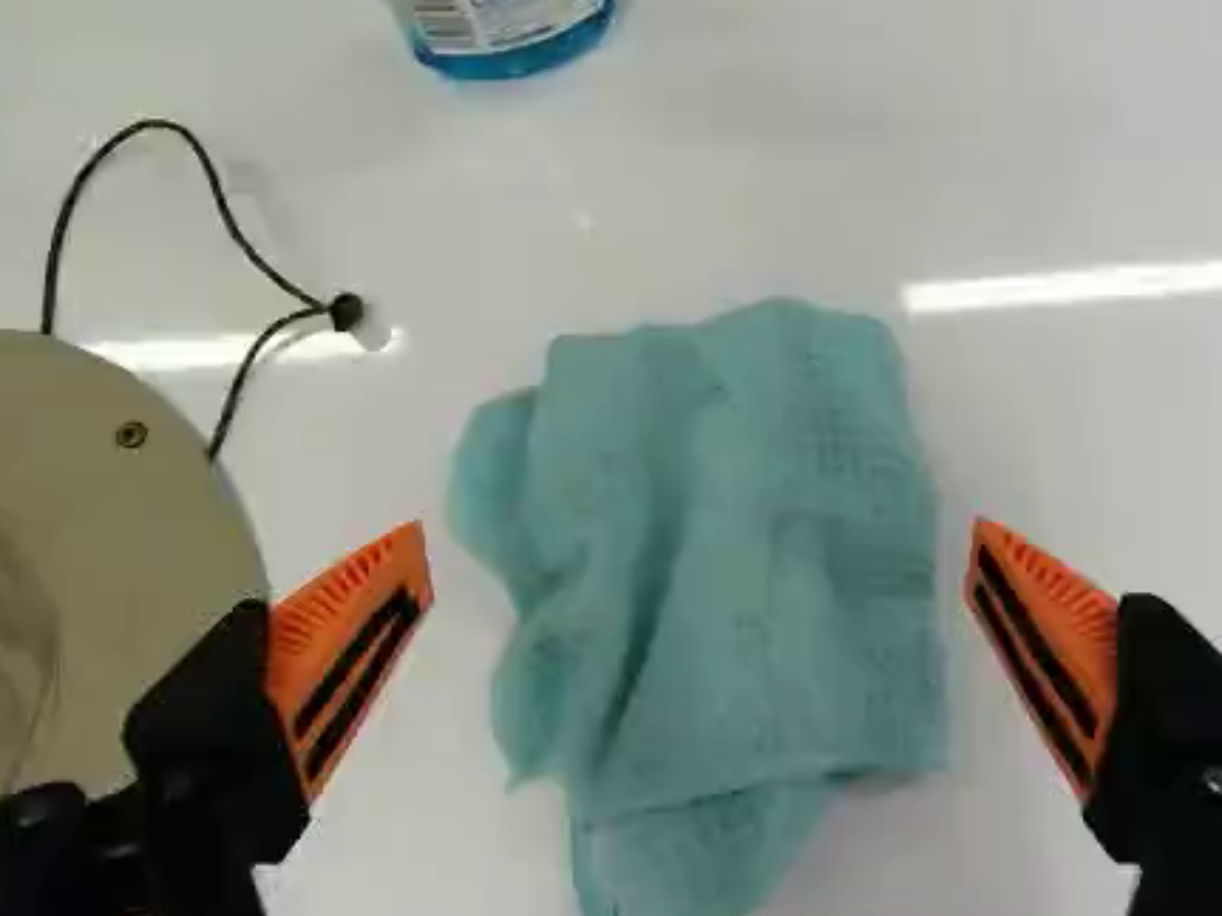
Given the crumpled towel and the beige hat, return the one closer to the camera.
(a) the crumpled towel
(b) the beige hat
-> (a) the crumpled towel
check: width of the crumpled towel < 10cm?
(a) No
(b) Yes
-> (a) No
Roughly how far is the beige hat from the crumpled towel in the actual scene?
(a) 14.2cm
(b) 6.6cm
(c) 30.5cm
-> (c) 30.5cm
